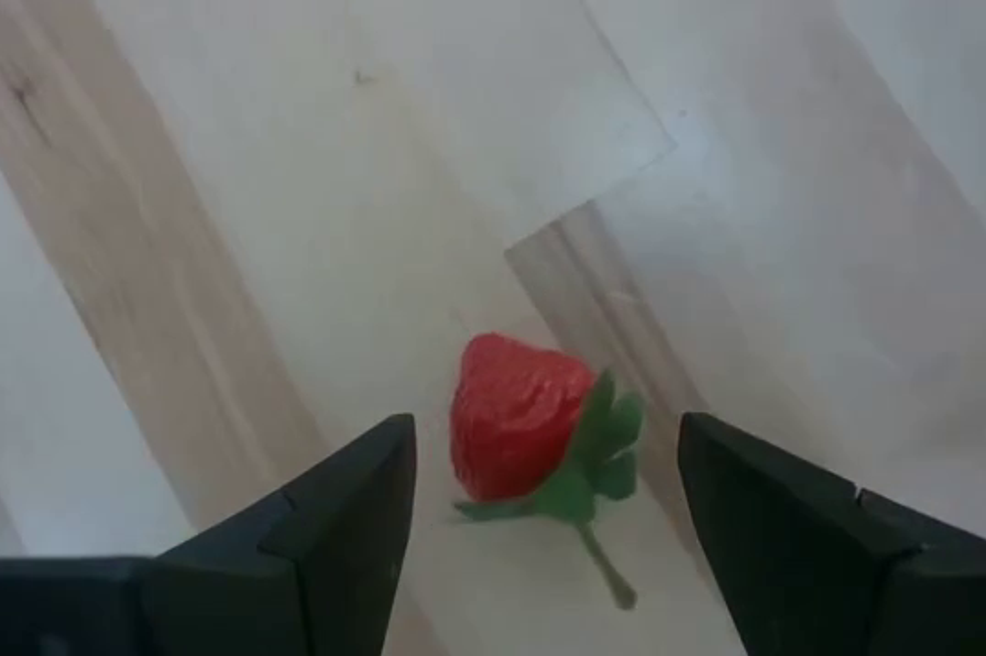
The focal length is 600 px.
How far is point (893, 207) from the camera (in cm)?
12.4
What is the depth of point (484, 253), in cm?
13.0
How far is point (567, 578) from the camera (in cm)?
12.5
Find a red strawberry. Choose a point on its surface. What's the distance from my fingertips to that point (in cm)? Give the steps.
Where the fingertips would meet: at (552, 435), depth ≈ 10.9 cm
Red strawberry: at (525, 383), depth ≈ 10.2 cm
Ahead = object depth - fingertip depth = 10.2 - 10.9 = -0.7 cm
Right of the fingertips ≈ -0.5 cm
Down from the fingertips ≈ -1.0 cm
Straight-line distance = sqrt(ahead^2 + right^2 + down^2) = sqrt((-0.7)^2 + (-0.5)^2 + (-1.0)^2) = 1.3 cm
